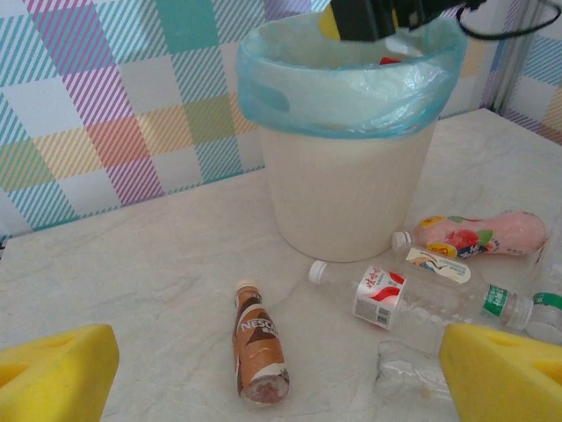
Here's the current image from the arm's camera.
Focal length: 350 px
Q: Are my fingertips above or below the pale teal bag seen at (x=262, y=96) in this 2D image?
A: below
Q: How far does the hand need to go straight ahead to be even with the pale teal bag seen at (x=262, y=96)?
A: approximately 32.4 centimeters
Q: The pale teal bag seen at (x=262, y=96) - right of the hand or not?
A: no
